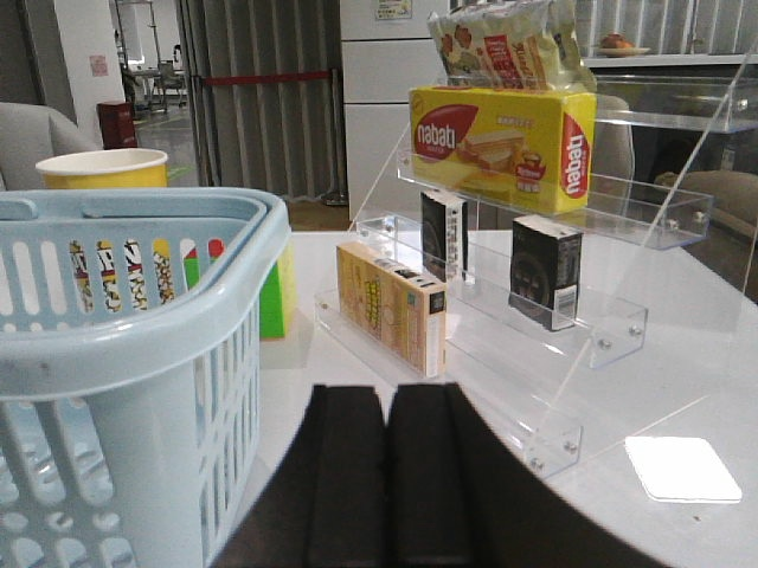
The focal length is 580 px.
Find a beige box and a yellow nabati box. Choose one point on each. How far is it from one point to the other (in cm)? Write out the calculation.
Beige box: pixel (396, 302), depth ≈ 50.7 cm
Yellow nabati box: pixel (514, 148), depth ≈ 47.2 cm
Gap in the image plane ≈ 15.8 cm
Depth gap = 50.7 − 47.2 = 3.5 cm
Total distance = √(gap in the image plane² + depth gap²) = √(15.8² + 3.5²) = 16.2 cm
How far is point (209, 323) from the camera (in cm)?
21.7
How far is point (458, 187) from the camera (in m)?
0.544
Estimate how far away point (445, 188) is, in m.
0.560
